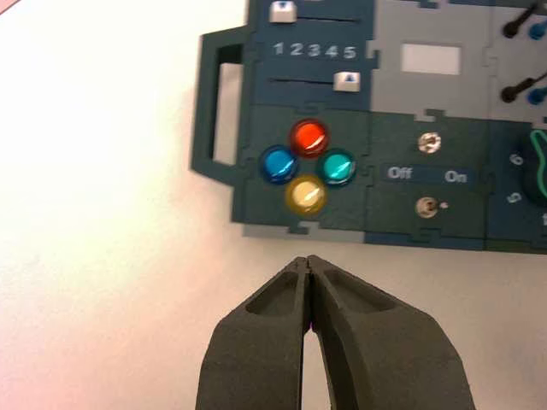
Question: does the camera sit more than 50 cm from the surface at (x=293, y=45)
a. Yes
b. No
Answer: b

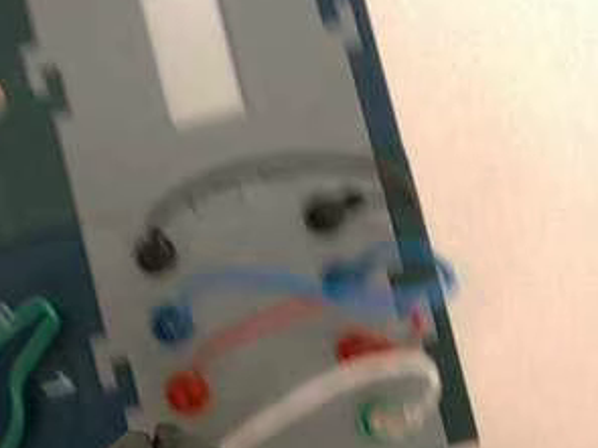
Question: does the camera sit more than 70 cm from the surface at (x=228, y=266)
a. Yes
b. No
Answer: b

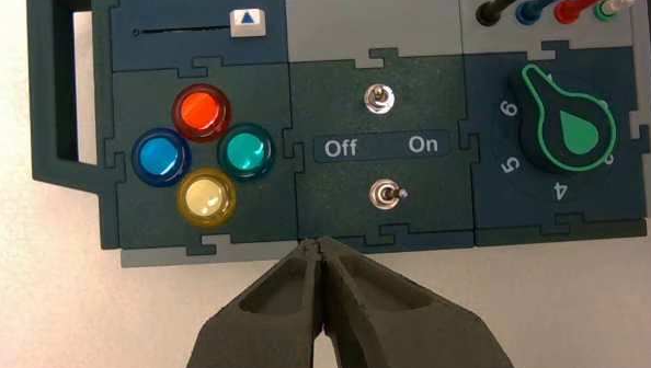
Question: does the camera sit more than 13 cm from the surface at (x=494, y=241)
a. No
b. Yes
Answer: b

